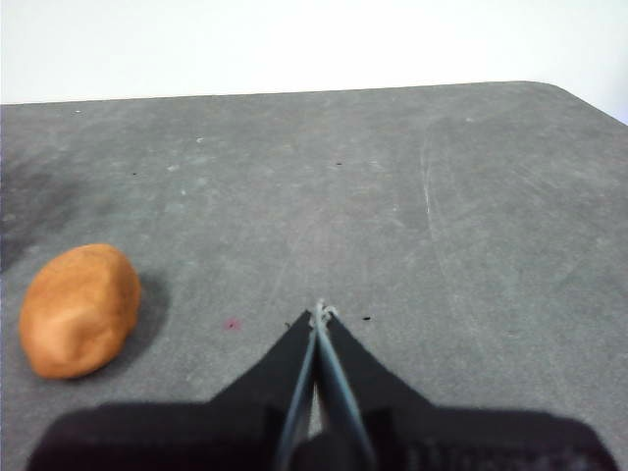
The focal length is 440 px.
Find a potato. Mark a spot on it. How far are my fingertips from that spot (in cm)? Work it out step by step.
Where the fingertips would meet: pixel (321, 319), depth ≈ 13.4 cm
Potato: pixel (81, 299), depth ≈ 23.9 cm
Forward = object depth − fingertip depth = 23.9 − 13.4 = 10.5 cm
Right of the fingertips ≈ -12.8 cm
Down from the fingertips ≈ 0.9 cm
Total distance = √(forward² + right² + down²) = √(10.5² + (-12.8)² + 0.9²) = 16.6 cm
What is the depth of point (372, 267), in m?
0.338
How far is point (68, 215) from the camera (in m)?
0.413
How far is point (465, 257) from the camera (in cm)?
34.7
